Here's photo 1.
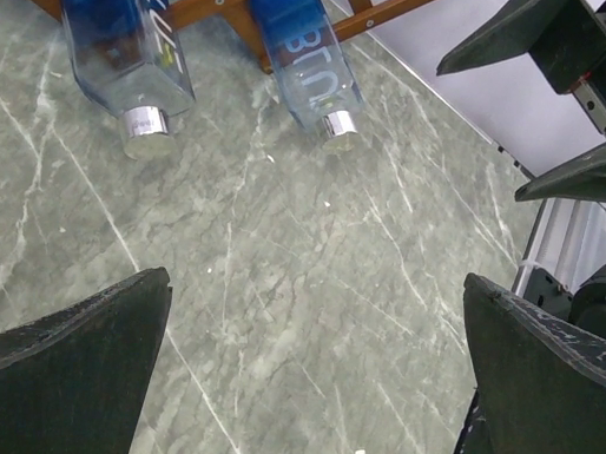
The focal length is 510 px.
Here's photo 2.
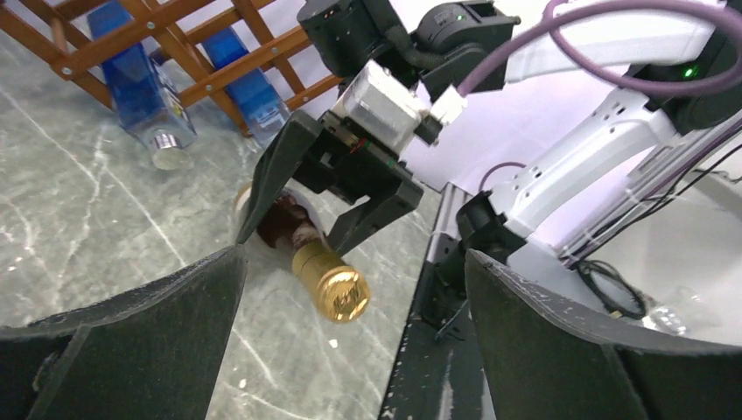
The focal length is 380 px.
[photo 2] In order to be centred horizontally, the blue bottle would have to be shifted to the right.
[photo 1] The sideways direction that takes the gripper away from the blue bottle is right.
